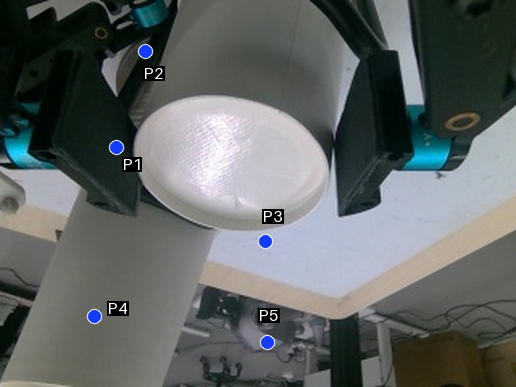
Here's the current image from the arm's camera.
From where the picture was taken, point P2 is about sixteen centimetres away.
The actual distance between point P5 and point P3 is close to one hundred sixty-five centimetres.
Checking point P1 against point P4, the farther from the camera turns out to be point P4.
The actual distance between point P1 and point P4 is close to seven centimetres.
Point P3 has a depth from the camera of forty centimetres.
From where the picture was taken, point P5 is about one hundred eighty-eight centimetres away.
